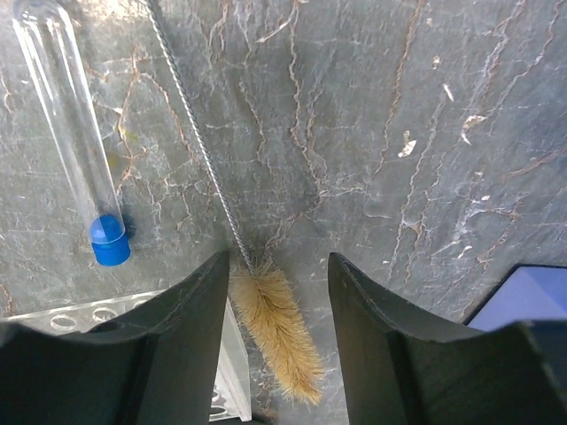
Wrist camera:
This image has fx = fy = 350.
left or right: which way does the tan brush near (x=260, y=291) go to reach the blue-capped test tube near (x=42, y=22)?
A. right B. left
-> B
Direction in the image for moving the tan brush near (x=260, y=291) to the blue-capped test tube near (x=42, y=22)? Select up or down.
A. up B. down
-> A
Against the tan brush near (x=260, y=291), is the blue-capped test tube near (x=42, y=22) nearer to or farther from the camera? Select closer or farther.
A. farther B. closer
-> B
